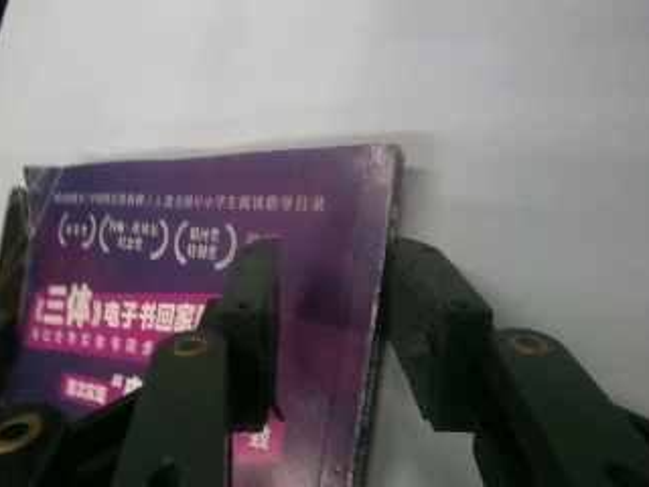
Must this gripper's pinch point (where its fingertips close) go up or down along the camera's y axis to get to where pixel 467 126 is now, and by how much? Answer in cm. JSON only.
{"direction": "up", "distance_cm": 3.6}

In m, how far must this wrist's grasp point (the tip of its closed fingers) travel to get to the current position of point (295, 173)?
0.03

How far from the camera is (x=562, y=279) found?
9.6cm

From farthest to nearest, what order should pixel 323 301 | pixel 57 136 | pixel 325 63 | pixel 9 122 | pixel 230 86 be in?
pixel 9 122 → pixel 57 136 → pixel 230 86 → pixel 325 63 → pixel 323 301

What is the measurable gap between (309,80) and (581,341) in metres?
0.11

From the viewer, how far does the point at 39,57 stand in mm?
285

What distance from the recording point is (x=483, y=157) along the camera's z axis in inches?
4.33

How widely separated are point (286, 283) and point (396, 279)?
3.2cm

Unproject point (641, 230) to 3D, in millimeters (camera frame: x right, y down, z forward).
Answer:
(62, -3, 90)

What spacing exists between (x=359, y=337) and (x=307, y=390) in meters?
0.02

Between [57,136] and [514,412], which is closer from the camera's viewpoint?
[514,412]

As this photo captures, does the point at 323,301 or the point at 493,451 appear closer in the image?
the point at 493,451

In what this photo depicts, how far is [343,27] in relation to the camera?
141 millimetres

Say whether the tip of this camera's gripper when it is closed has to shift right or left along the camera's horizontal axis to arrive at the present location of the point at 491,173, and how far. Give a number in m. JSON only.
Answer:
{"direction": "right", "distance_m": 0.038}

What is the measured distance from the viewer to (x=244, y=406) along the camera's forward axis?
78mm

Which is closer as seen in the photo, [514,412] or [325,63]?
[514,412]

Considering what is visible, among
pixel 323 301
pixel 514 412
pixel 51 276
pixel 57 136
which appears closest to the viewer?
pixel 514 412

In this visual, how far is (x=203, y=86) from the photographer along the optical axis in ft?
0.58

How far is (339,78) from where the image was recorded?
0.456ft

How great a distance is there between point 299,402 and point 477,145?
0.07 metres

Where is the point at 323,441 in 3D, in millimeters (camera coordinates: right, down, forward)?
(0, 42, 94)

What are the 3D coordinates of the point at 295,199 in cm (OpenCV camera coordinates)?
(-0.8, -1.1, 11.6)

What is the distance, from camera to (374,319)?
0.09 m

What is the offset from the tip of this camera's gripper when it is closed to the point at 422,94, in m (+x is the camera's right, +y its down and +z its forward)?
(0.025, -0.047, 0.009)

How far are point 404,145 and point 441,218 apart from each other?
22 millimetres

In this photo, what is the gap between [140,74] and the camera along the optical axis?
0.21 meters

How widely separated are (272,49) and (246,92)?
0.02 m
